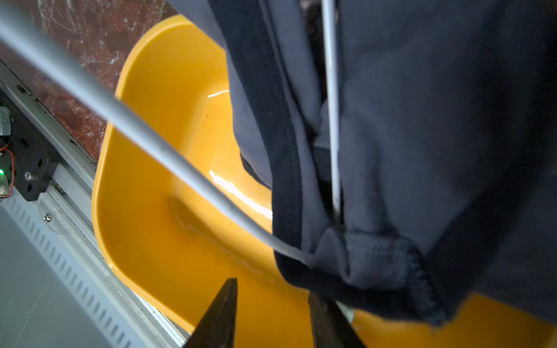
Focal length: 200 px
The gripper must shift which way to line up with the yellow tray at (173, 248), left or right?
left
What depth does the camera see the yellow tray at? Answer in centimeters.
15.9
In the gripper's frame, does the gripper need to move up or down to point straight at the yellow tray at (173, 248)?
down
